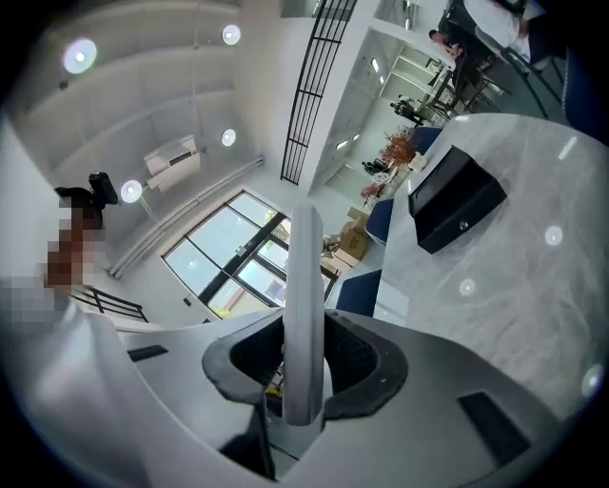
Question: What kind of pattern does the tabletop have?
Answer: Grey marble-like veining

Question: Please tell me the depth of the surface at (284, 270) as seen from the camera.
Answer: Approx. 12.0 ft.

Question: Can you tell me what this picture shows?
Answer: A tilted fisheye view from a gripper shows a bright room with a marble-patterned table holding a black box, large windows, chairs and people in the background.

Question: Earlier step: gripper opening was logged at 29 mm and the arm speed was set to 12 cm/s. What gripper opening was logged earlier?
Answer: The gripper opening was logged at 29 mm.

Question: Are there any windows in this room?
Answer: Yes, there are large windows with dark frames.

